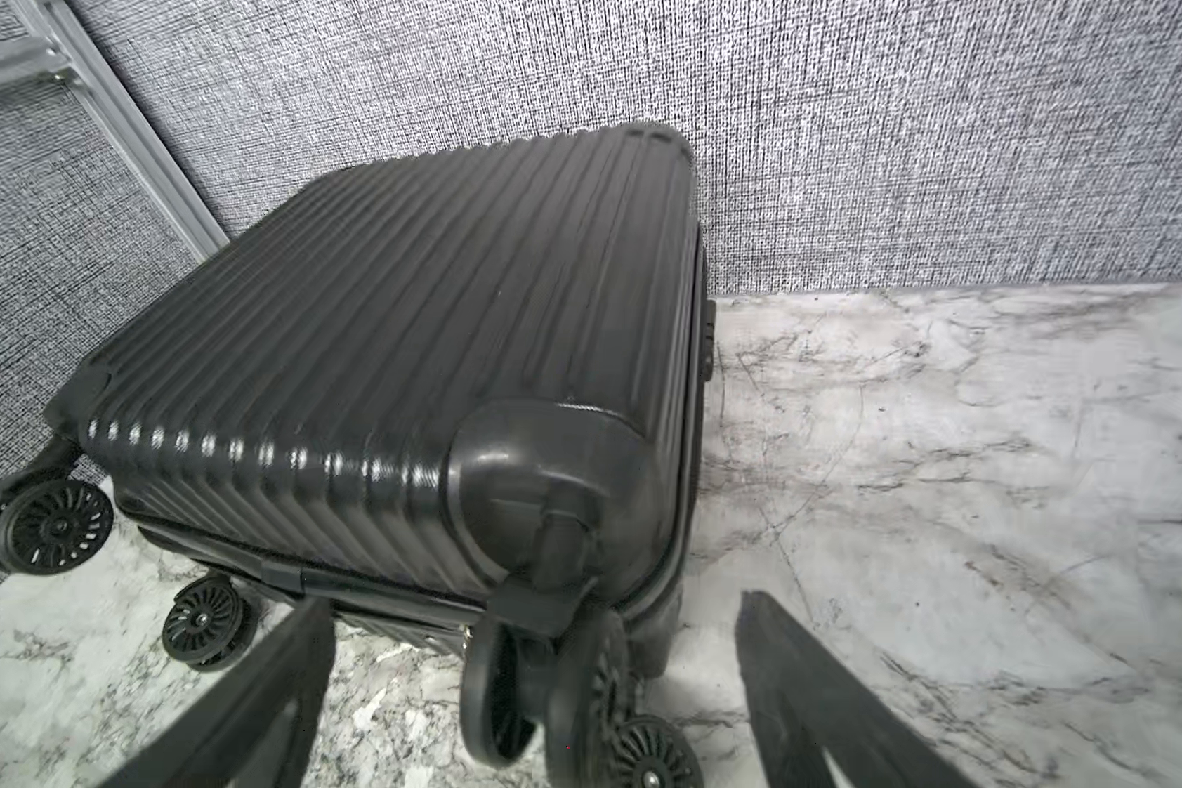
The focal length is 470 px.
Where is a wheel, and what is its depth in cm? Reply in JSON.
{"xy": [50, 530], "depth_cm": 28.1}
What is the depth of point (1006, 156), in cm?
41.5
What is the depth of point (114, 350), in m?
0.303
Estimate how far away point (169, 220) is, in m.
0.685
